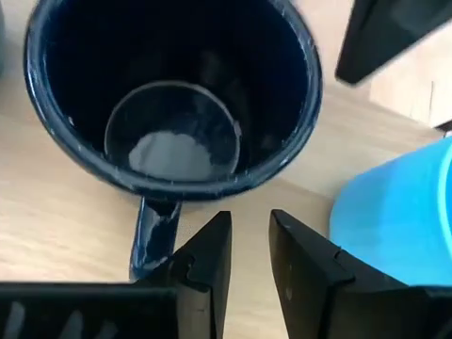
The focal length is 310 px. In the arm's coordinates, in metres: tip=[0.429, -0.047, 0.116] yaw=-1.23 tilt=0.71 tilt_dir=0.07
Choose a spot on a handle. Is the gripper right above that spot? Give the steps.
Handle: at (158, 212)
Where the gripper would land: (212, 246)
Offset right in the picture ≈ -0.032 m
Offset up in the picture ≈ 0.010 m
Picture right, in the arm's axes = (cos(yaw), sin(yaw)) = (cos(-1.23), sin(-1.23)) = (0.334, -0.942)
Picture up, in the arm's axes = (-sin(yaw), cos(yaw)) = (0.942, 0.334)
Move = offset right × picture right + offset up × picture up = -0.032 × (0.334, -0.942) + 0.010 × (0.942, 0.334) = (-0.001, 0.033) m
Goal = tip + move = (0.429, -0.047) + (-0.001, 0.033) = (0.428, -0.014) m
Length of the move = √((-0.001)² + 0.033²) = 0.033 m
Lined up (within 0.02 m)? 0.033 ≥ 0.02, so no
